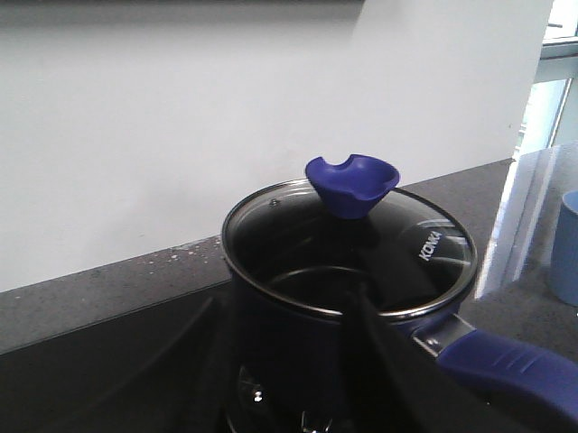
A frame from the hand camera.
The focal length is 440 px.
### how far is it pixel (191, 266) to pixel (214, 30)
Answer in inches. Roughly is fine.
10

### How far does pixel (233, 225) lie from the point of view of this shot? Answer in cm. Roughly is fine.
32

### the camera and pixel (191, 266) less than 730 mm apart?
Yes.

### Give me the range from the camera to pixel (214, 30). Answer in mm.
476

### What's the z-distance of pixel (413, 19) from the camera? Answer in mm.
609

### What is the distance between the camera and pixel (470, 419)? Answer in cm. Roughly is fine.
7

